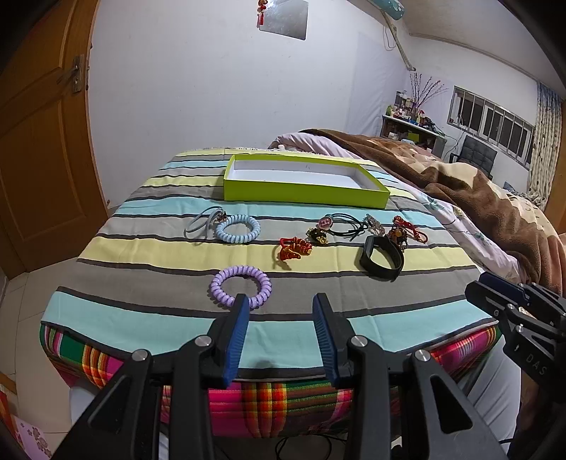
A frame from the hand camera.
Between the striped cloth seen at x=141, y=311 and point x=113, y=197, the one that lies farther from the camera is point x=113, y=197.
